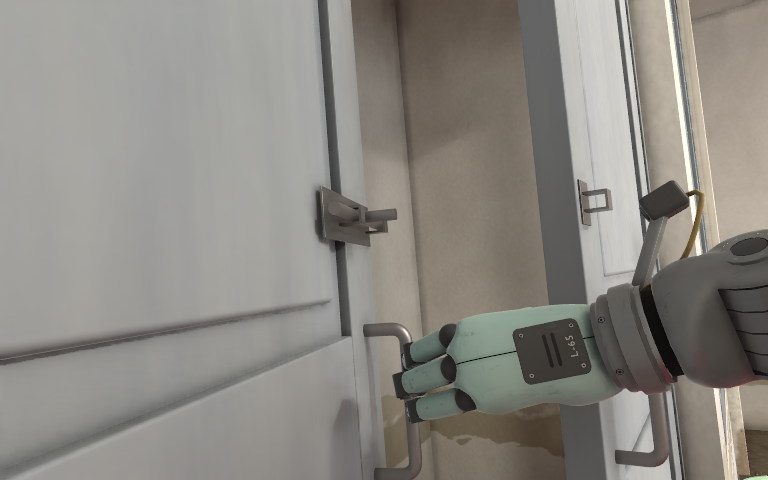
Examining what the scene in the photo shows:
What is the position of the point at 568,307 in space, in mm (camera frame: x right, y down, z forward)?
(117, 43, 333)

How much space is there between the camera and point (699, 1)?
3.180 meters

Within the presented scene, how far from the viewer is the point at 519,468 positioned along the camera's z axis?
7.652 ft

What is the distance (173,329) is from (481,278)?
7.543ft

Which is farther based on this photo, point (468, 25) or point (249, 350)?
point (468, 25)

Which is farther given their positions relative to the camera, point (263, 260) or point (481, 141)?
point (481, 141)

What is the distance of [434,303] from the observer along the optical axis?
8.462 ft

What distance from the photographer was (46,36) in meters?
0.166

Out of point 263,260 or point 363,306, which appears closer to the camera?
point 263,260

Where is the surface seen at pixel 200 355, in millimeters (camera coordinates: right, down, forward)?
(-85, 53, 243)

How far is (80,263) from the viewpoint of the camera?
17.1 cm

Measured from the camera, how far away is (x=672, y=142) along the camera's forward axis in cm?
95.6

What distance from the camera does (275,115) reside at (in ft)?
1.117

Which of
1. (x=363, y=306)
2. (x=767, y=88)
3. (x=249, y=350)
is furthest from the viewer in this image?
(x=767, y=88)

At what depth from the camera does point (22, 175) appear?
15.3cm

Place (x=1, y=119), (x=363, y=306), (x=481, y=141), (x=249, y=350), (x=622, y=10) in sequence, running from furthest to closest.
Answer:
1. (x=481, y=141)
2. (x=622, y=10)
3. (x=363, y=306)
4. (x=249, y=350)
5. (x=1, y=119)

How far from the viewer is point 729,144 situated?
3.283 meters

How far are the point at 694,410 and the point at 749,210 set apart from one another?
2888mm

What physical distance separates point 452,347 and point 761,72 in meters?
3.807

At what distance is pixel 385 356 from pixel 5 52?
223.6cm

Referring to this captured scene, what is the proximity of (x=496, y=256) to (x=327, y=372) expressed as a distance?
2109mm

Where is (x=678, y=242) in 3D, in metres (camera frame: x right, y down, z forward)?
(0.530, 0.004, 0.947)

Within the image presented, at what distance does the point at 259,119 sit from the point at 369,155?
6.852 ft
